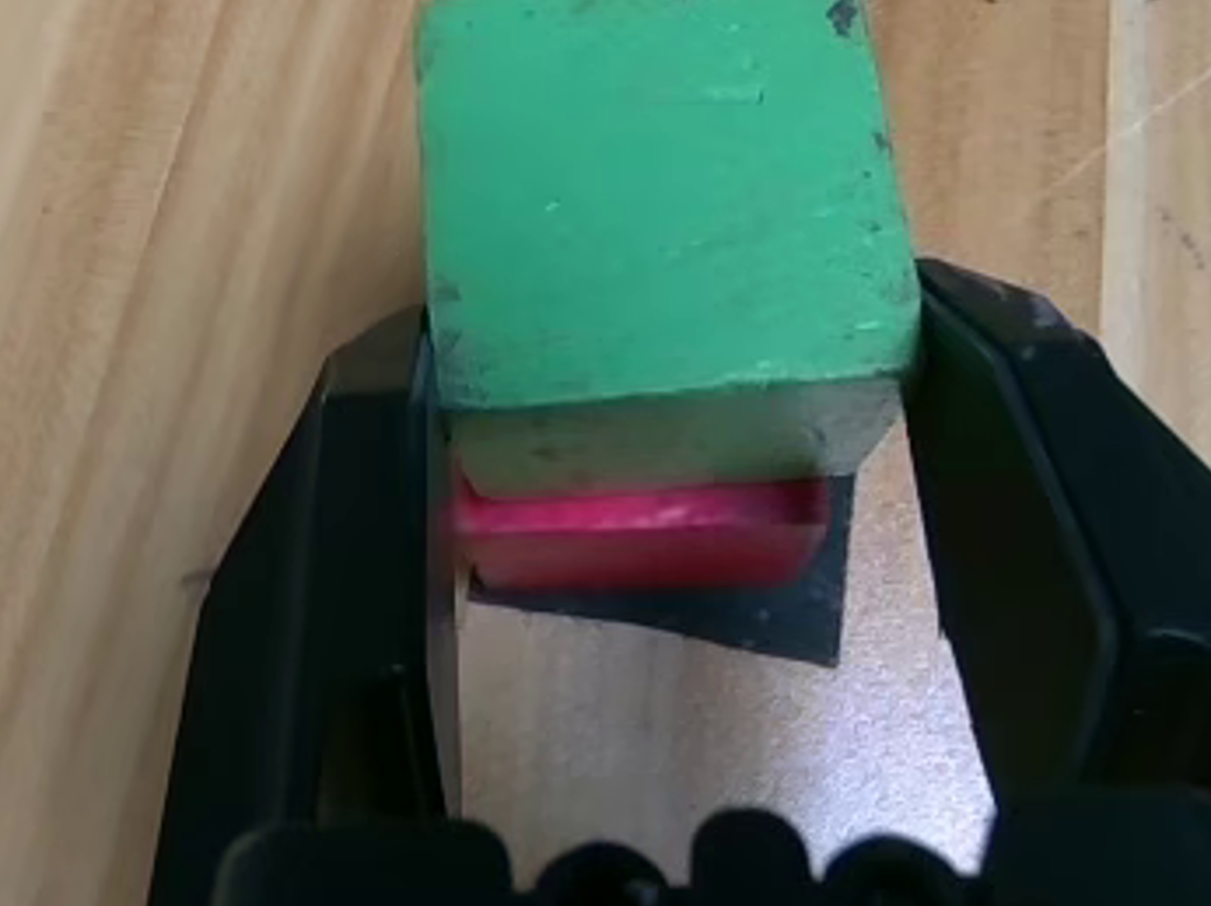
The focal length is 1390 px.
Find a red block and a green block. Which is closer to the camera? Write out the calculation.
Red block: at (726, 533), depth ≈ 14.3 cm
Green block: at (673, 274), depth ≈ 11.5 cm
Depths: 11.5 < 14.3
Closer: green block
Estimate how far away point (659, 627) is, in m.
0.184
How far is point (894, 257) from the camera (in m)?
0.114
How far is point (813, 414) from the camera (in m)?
0.119
